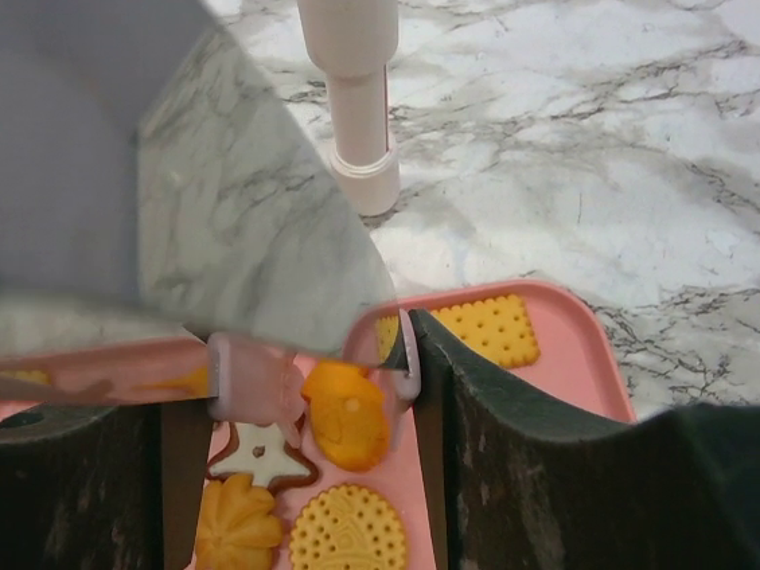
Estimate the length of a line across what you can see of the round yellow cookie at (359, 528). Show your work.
Actual size ≈ 4.5 cm
Edges: (293, 528), (402, 528)
Size in pixels = 402 - 293 = 109 px
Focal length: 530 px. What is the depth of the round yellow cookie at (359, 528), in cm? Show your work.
Depth = focal length × actual size / size in pixels = 530 × 4.5 / 109 = 21.9 cm
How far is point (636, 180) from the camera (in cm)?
28.1
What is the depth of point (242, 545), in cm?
21.4
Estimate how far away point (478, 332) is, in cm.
24.5
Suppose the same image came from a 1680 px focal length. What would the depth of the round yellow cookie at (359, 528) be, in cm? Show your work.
Depth = focal length × actual size / size in pixels = 1680 × 4.5 / 109 = 69.4 cm
